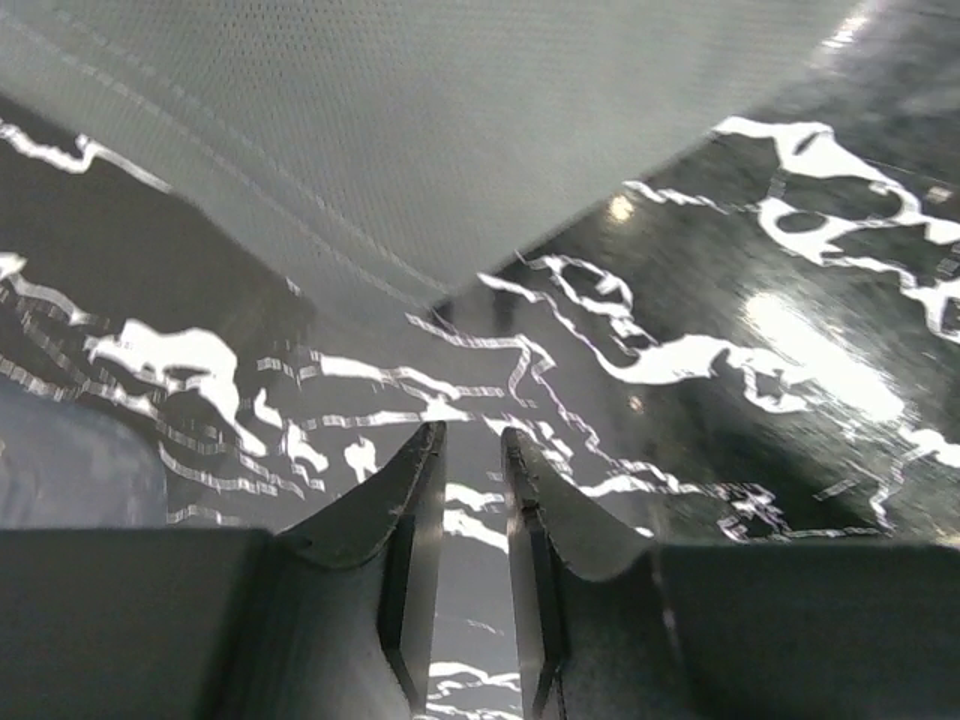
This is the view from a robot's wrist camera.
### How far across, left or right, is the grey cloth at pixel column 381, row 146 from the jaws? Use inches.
Left: 0.8 in

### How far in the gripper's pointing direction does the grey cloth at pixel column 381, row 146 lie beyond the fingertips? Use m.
0.035 m

